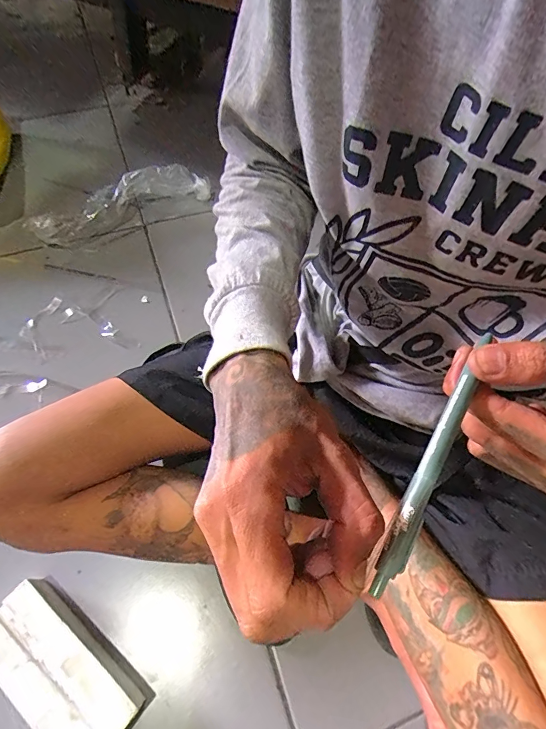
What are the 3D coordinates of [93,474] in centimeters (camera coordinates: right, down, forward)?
(-18.1, 11.1, 40.6)

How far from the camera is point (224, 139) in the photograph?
0.318m

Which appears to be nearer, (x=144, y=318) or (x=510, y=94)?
(x=510, y=94)

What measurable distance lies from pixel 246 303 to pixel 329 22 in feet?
0.492

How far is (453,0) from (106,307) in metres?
0.597

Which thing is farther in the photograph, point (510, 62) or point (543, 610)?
point (543, 610)

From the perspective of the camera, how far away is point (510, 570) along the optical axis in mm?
366

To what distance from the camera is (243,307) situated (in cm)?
25.2

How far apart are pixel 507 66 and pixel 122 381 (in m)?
0.413

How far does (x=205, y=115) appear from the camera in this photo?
0.736 metres

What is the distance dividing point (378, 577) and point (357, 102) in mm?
241

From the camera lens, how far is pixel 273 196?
325 millimetres

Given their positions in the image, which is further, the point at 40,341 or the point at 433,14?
the point at 40,341

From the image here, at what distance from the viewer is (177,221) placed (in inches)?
29.61

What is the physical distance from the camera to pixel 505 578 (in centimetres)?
36.5

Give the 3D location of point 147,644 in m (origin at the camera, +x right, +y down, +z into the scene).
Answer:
(-0.140, 0.312, 0.447)

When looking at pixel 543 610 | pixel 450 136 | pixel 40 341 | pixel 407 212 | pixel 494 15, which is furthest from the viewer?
pixel 40 341

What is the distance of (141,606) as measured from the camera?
0.462 meters

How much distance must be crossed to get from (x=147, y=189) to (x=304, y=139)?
0.576 m

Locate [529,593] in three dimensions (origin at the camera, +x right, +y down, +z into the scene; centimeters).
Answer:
(22.5, 20.1, 35.3)

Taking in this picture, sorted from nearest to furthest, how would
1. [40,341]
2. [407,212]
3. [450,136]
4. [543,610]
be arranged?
[450,136] < [407,212] < [543,610] < [40,341]

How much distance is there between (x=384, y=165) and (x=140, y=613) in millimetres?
508

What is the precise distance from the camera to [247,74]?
276 millimetres
